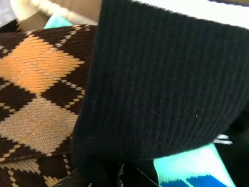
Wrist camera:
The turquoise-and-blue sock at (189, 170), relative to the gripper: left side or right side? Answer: Right.
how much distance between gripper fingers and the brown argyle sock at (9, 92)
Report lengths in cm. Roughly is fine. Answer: 7 cm.
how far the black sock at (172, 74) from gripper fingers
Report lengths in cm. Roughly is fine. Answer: 8 cm.
